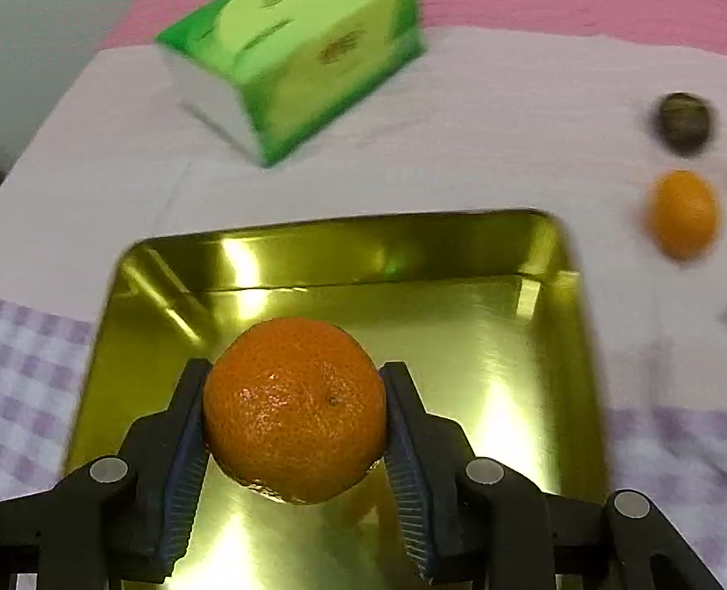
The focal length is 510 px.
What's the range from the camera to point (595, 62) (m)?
0.279 m
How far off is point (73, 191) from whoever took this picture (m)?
0.291 m
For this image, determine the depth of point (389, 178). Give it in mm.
256 mm
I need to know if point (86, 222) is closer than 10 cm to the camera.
no
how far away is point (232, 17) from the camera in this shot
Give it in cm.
24.4 cm
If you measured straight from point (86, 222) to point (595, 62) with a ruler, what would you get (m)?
0.337 m
